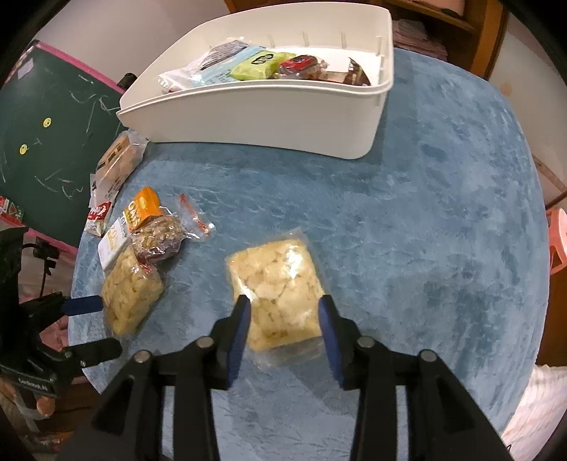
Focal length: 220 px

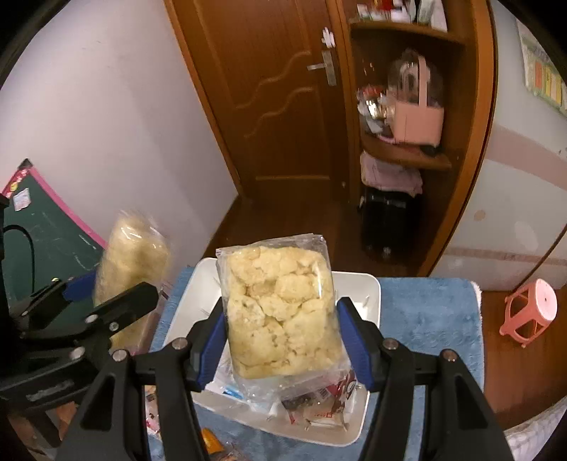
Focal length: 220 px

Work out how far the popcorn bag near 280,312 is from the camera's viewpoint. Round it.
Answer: It's roughly 0.10 m from the lens.
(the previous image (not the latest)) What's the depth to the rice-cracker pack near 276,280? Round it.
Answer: That's 0.14 m.
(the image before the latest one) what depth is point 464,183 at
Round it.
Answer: Estimated at 0.14 m.
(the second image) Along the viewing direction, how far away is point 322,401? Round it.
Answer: The camera is 0.25 m from point 322,401.
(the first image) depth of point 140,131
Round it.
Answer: I'd say 0.21 m.
